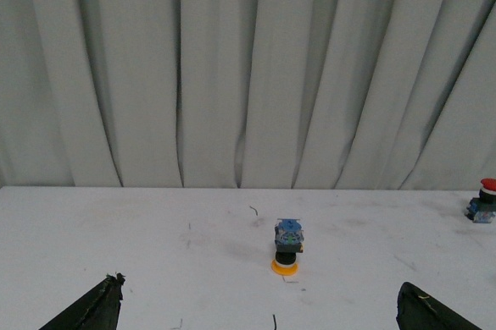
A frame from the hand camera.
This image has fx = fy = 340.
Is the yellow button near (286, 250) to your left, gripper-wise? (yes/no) no
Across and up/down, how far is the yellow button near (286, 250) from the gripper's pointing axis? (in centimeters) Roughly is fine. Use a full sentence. The gripper should go 8 centimetres to the right and 21 centimetres down.
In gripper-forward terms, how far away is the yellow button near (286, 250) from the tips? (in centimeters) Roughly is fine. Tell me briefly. About 30 centimetres, forward only.
